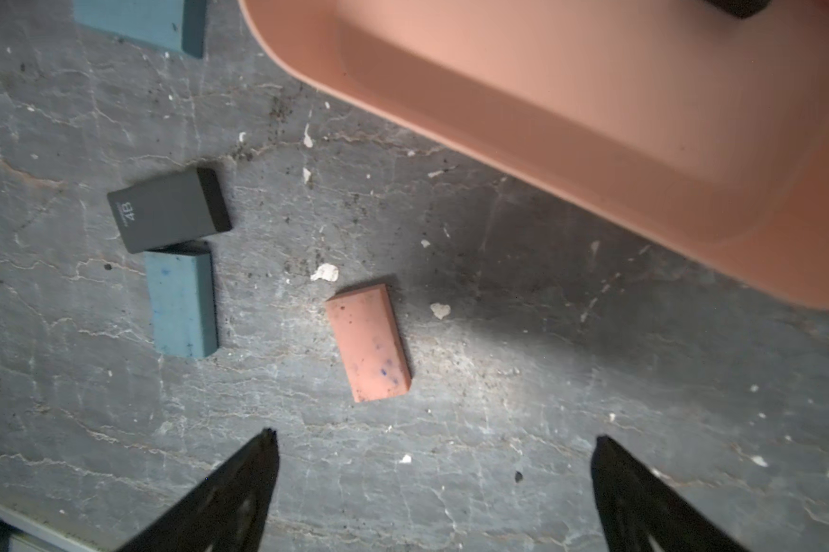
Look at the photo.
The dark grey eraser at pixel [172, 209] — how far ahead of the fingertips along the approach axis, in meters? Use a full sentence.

The gripper's remaining advance to be level with the dark grey eraser at pixel [172, 209] is 0.065 m.

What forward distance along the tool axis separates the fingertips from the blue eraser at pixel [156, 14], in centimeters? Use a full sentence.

The forward offset of the blue eraser at pixel [156, 14] from the gripper's fingertips along the approach axis is 8.1 cm.

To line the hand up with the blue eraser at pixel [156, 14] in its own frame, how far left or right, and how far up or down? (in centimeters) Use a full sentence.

The in-plane displacement from the gripper axis to the blue eraser at pixel [156, 14] amounts to 10.6 cm to the left and 11.4 cm up.

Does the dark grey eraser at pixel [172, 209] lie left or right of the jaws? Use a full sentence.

Relative to my fingers, the dark grey eraser at pixel [172, 209] is on my left.

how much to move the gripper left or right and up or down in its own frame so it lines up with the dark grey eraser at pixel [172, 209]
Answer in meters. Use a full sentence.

The alignment correction needed for the dark grey eraser at pixel [172, 209] in the tool frame is 0.112 m to the left and 0.049 m up.

